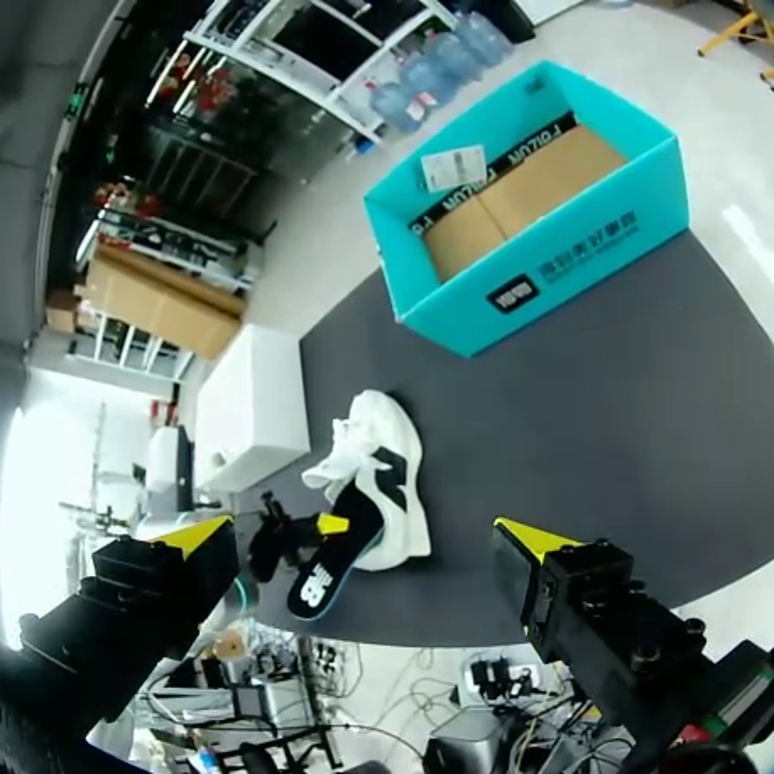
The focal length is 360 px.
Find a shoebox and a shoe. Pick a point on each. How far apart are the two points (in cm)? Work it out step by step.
Shoebox: at (553, 181), depth: about 43.3 cm
Shoe: at (376, 455), depth: about 52.3 cm
Gap in the image plane: about 51.2 cm
Depth gap = 52.3 - 43.3 = 9.0 cm
Distance = sqrt(gap in the image plane^2 + depth gap^2) = sqrt(51.2^2 + 9.0^2) = 52.0 cm
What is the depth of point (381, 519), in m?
0.48
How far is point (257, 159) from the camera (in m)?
2.98
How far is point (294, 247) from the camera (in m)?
2.89
